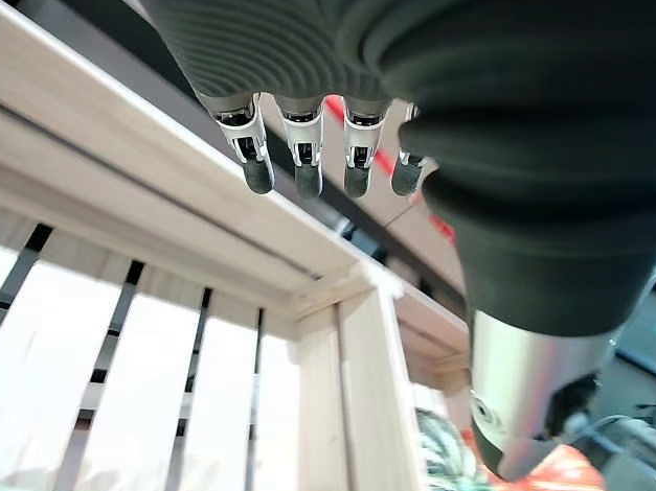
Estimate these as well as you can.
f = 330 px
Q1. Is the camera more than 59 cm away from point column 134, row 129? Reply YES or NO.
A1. NO

